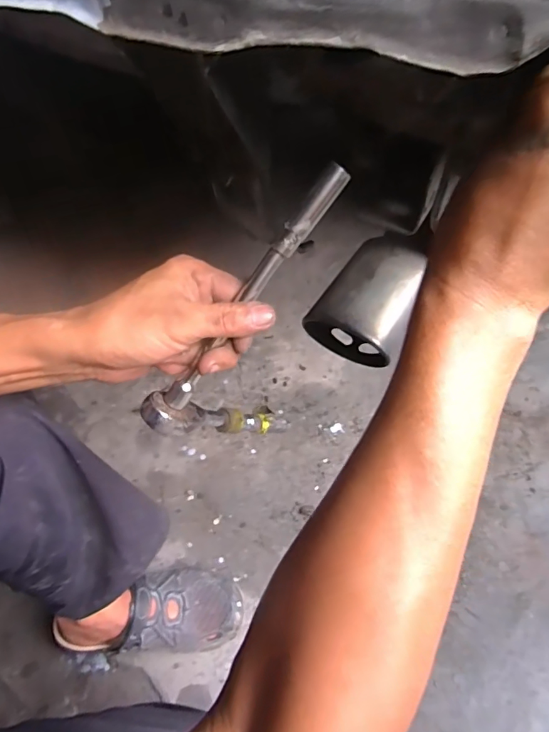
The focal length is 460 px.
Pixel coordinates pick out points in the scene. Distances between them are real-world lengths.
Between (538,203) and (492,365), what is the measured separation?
0.236ft

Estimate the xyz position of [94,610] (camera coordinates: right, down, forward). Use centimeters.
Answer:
(-22.8, 30.9, 57.7)

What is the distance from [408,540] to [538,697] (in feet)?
2.028

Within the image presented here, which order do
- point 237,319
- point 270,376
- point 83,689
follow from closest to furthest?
point 237,319 → point 83,689 → point 270,376

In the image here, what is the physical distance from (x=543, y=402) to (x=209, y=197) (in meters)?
0.945

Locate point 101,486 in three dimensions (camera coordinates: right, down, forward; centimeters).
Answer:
(-17.5, 12.2, 45.9)

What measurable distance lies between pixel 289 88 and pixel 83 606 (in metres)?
0.605

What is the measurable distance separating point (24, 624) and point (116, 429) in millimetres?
335

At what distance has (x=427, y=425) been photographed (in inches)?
8.24

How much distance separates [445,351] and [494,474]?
697mm

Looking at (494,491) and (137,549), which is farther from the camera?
(494,491)

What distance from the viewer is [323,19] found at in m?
0.203

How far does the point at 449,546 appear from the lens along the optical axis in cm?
20.4

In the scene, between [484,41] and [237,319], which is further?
[237,319]

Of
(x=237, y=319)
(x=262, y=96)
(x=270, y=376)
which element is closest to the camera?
(x=237, y=319)

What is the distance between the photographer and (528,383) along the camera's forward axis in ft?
3.021

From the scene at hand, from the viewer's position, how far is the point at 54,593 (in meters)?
0.492

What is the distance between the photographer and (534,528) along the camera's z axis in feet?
2.448

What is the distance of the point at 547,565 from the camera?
713 mm

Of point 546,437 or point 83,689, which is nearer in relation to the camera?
point 83,689

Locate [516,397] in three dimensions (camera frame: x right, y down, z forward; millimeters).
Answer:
(480, 63, 902)

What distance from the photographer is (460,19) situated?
19.0cm

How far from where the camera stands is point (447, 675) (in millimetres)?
621
